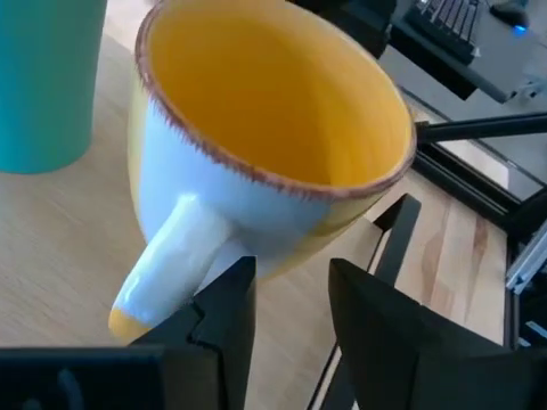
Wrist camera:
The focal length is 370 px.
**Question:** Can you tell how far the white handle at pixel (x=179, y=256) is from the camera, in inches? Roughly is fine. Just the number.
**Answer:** 4

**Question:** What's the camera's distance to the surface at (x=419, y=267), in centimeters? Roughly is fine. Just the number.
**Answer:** 45

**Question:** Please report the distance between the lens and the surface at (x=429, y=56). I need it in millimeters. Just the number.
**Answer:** 755

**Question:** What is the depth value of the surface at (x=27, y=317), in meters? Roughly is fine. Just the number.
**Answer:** 0.14

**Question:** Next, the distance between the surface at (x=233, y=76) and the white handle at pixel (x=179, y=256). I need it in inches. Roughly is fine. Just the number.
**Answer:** 3

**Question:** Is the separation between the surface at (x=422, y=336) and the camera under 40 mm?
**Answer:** No.

